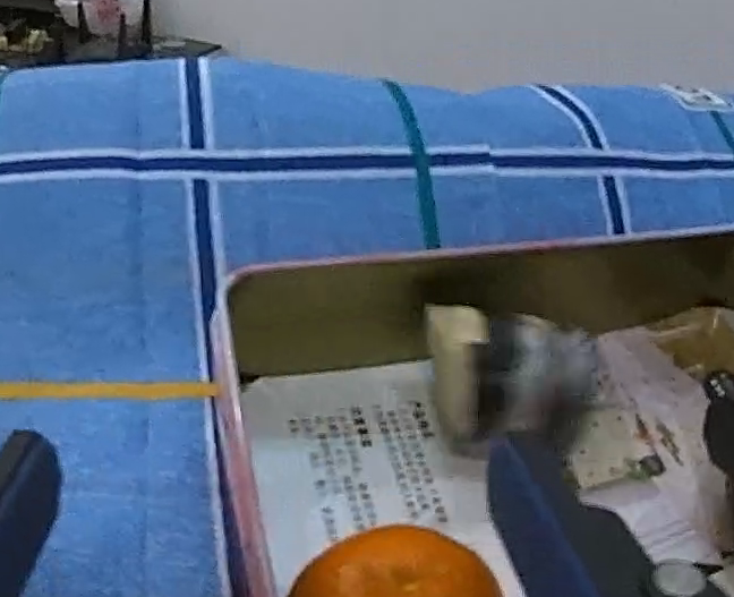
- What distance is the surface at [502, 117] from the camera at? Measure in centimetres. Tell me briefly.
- Maybe 26.0 centimeters.
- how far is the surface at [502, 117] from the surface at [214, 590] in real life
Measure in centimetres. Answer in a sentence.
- It comes to 19.7 centimeters.
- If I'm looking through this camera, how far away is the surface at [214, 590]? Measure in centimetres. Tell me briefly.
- Looks like 15.8 centimeters.
